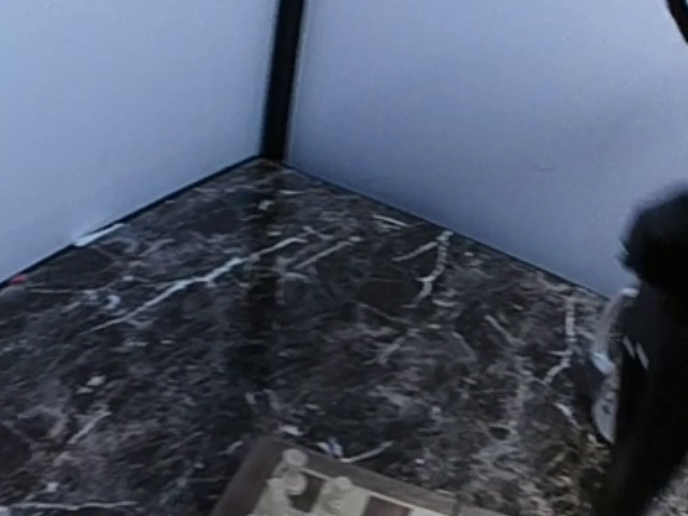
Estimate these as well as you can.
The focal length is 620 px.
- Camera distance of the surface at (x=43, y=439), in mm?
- 404 millimetres.
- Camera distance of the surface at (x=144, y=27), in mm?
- 629 millimetres.
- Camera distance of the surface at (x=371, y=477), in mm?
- 393 millimetres.
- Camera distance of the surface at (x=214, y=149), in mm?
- 832 millimetres.
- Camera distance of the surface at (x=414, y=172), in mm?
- 850 millimetres.
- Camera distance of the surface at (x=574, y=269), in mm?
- 775 millimetres.
